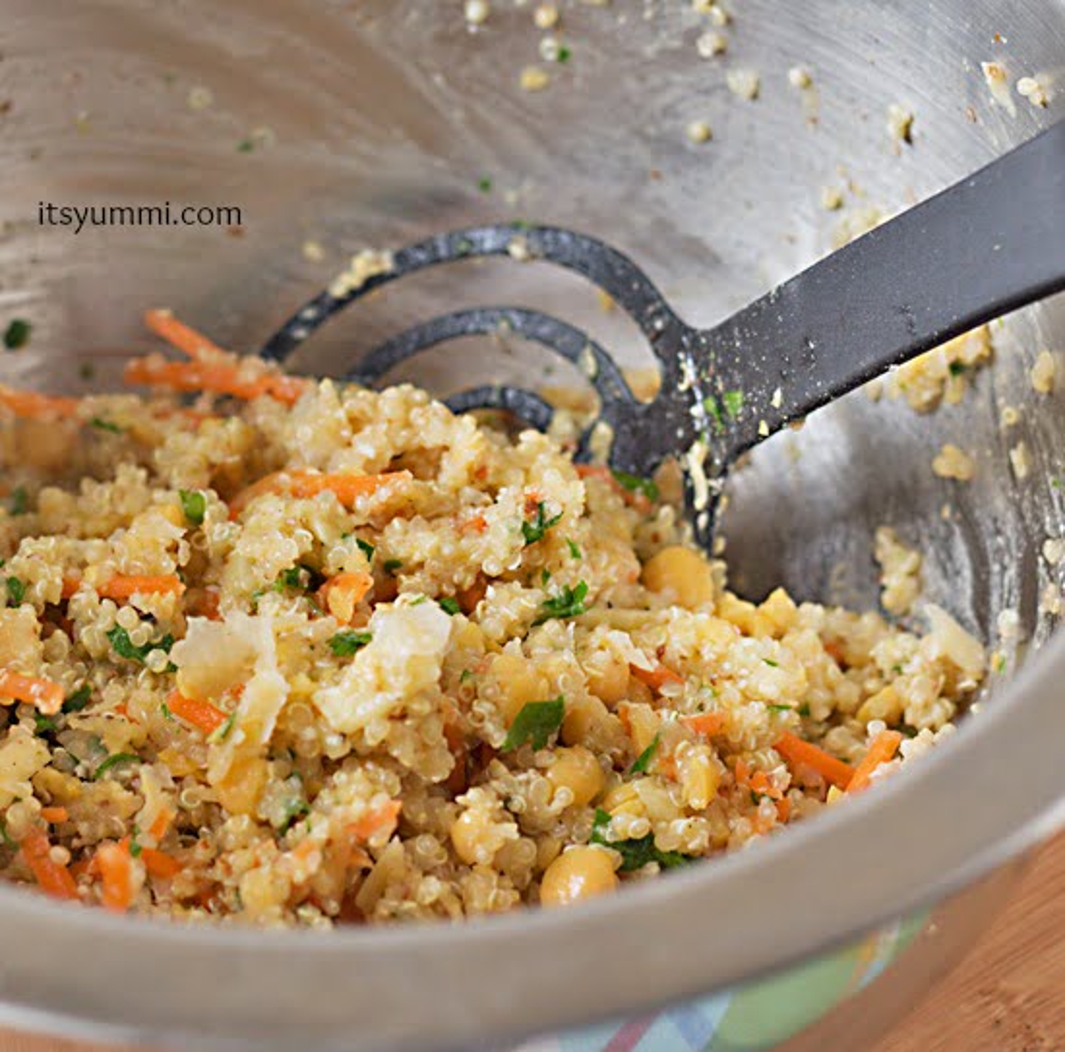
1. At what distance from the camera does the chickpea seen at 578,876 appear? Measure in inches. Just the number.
10.8
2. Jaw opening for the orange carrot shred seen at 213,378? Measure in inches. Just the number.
0.2
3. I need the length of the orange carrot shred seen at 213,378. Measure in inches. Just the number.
1.2
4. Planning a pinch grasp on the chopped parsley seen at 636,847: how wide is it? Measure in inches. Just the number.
0.2
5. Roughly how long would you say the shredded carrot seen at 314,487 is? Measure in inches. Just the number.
1.0
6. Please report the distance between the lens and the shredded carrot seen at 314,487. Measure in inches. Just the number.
12.4
